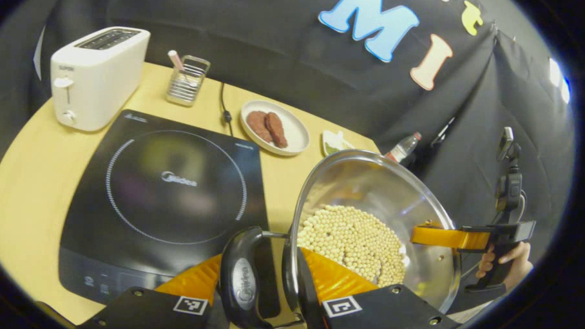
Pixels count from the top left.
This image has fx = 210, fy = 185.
The black induction cooktop at column 165, row 185 lies at roughly 24.4 cm from the camera.
Pixel column 381, row 121 and the steel pot at column 372, row 189 sit about 80.9 cm from each other.
The depth of pixel column 326, row 132 is 72.5 cm.
The z-distance from the camera to pixel column 381, row 121 is 95.4 cm.
The camera is separated from the steel pot at column 372, row 189 by 27.5 cm.
In the real scene, pixel column 338, row 53 and the black induction cooktop at column 165, row 185 are separated by 71.5 cm, point to point.
Pixel column 230, row 149 has a depth from the camera of 36.4 cm.
The camera sees pixel column 412, row 157 at a depth of 110.1 cm.
